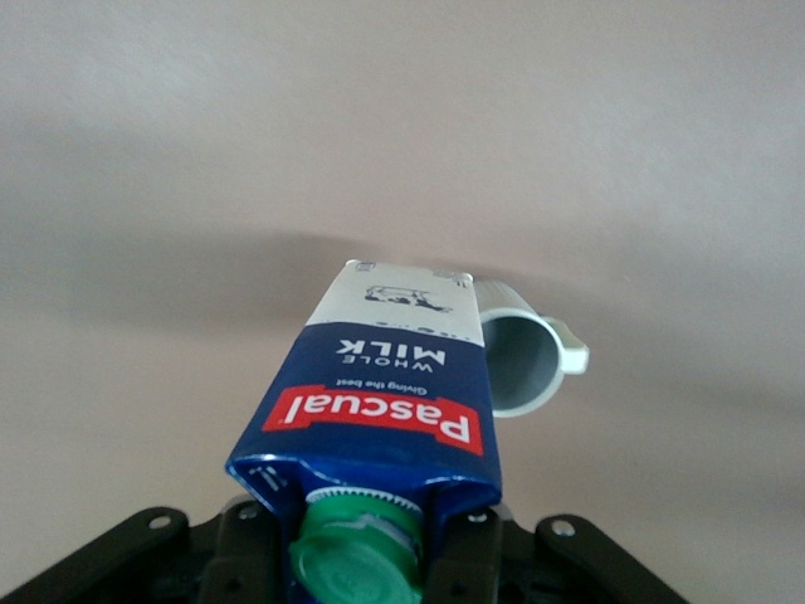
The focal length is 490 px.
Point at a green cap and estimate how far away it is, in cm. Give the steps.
Position in the image: (356, 550)
Edges: (289, 549), (420, 549)
Span in pixels = 420 − 289 = 131 px
Actual span ≈ 2.9 cm
Distance from the camera = focal length × actual span ÷ span in pixels = 490 × 2.9 ÷ 131 = 10.8 cm
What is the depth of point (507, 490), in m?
0.489
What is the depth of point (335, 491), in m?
0.108
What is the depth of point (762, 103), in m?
0.382
